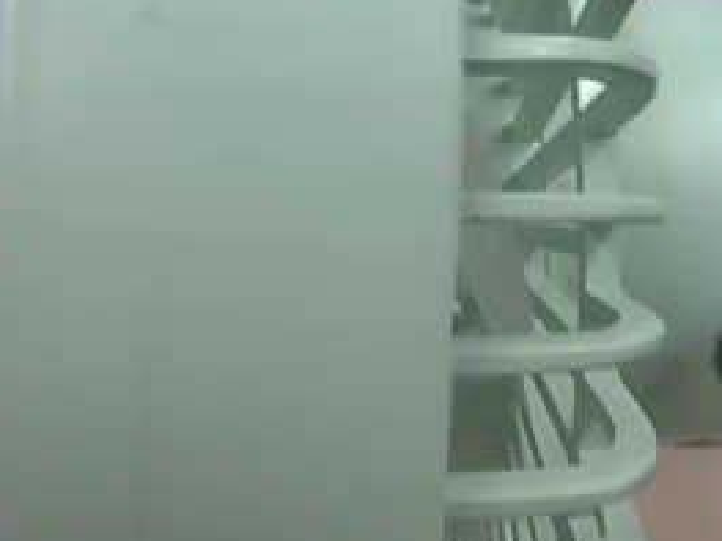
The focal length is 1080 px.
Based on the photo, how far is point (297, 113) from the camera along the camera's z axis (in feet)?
0.200

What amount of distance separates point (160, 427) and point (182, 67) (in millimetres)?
20

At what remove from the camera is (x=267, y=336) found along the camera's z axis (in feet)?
0.196

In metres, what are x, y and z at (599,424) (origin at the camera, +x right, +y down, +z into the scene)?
(0.017, 0.011, 0.078)

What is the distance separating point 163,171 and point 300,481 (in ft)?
0.061

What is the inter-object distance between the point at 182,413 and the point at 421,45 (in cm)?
2.4

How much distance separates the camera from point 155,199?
0.059 meters

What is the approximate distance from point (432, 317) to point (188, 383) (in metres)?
0.014

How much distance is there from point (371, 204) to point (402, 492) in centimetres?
1.6

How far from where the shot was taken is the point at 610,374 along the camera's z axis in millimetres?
80

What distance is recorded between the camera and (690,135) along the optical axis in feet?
0.354

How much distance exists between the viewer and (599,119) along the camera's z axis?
8.2cm

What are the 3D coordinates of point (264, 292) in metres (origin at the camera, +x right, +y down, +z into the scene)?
(-0.005, 0.001, 0.060)

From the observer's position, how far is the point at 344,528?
6.0cm

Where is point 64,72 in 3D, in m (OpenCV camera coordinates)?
(-0.016, -0.011, 0.058)

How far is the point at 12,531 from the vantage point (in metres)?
0.060

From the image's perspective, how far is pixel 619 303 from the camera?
3.25 inches
